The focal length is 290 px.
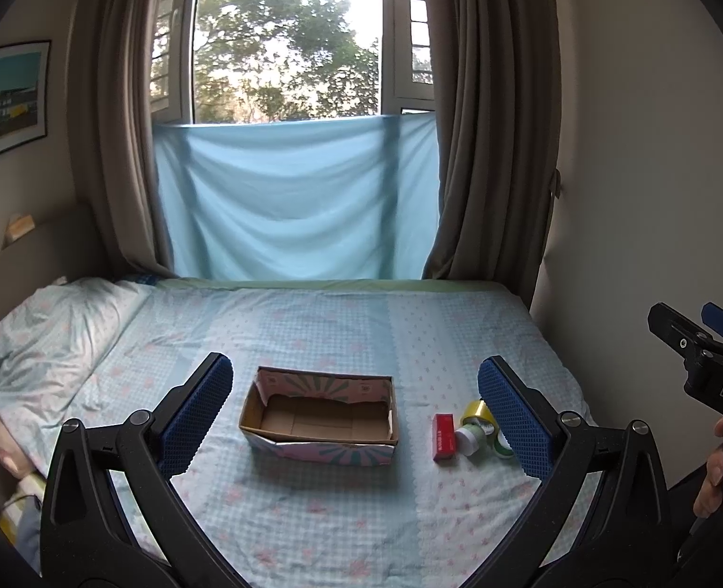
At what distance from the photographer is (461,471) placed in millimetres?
522

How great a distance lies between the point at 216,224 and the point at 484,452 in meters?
1.357

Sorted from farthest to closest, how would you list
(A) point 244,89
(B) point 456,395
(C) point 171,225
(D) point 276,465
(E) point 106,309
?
(C) point 171,225, (A) point 244,89, (E) point 106,309, (B) point 456,395, (D) point 276,465

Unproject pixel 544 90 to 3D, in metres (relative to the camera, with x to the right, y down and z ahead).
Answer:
(0.683, -0.731, 0.717)

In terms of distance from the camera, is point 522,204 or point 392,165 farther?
point 392,165

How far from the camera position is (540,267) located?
108.5 cm

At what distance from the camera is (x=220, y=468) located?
50.8 cm

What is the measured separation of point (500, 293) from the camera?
41.94 inches

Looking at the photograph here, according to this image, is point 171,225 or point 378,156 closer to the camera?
point 378,156

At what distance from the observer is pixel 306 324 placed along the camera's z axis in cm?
92.7

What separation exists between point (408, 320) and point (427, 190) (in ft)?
1.901

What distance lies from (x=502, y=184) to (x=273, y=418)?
1.052 meters

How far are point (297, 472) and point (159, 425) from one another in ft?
1.890

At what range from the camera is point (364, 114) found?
3.402ft

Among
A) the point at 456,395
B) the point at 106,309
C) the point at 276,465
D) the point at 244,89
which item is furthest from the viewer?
the point at 244,89

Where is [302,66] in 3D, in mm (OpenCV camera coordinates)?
(-241, -922, 910)

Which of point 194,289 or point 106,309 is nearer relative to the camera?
point 106,309

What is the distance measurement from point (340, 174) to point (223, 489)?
1.138 meters

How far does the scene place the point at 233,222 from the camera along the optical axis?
1.222 meters

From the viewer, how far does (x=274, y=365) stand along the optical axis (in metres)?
0.782

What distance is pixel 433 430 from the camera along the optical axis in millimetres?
602

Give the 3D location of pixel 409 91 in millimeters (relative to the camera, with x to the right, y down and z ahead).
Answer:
(197, -799, 947)

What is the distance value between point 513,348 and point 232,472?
2.755ft
